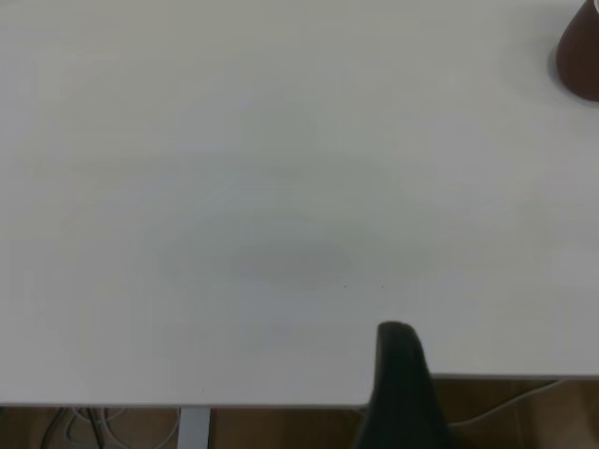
(1) What distance separates the surface at <481, 436> from the camera?
Solution: roughly 1081mm
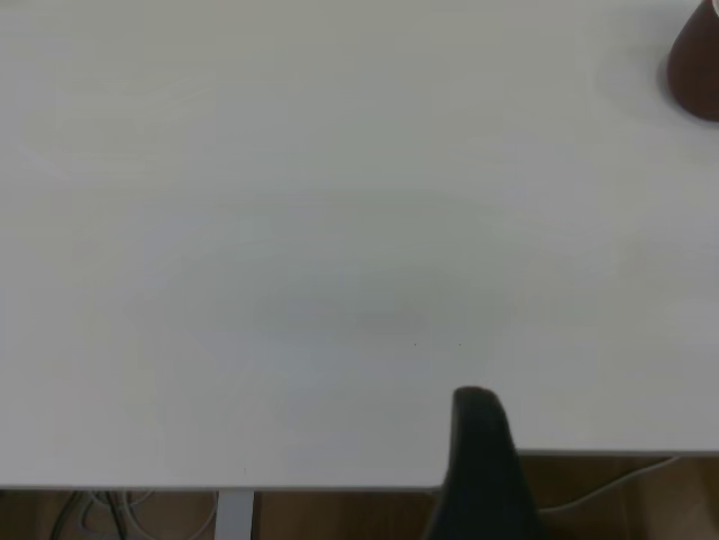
(2) What distance separates the surface at <337, 221> from the camera?
Solution: roughly 529mm
